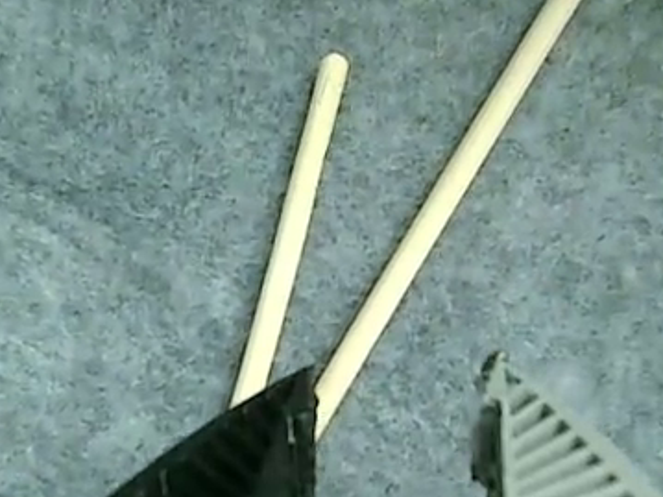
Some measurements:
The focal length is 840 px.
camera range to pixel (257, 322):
0.157m.
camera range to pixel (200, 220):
0.160m.
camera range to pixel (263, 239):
0.161m.
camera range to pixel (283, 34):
0.160m.
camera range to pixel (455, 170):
0.157m.
